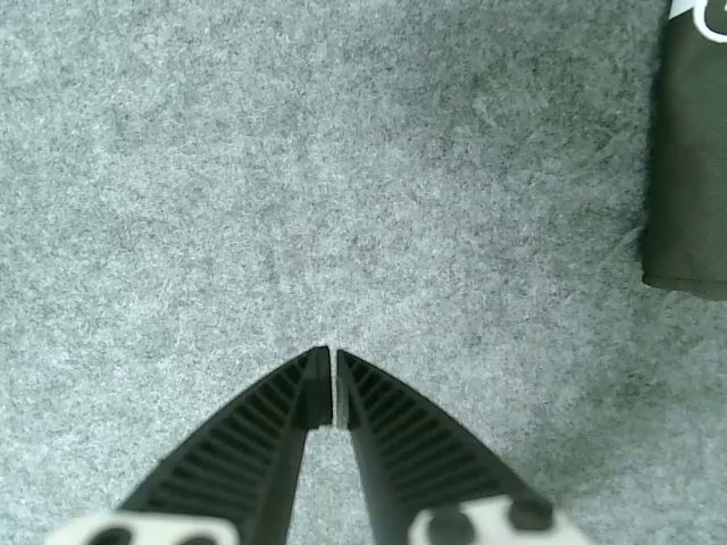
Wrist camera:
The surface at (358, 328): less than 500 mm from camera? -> Yes
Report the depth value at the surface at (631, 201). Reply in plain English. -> 217 mm, roughly.
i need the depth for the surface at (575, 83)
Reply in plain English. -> It's 205 mm away.
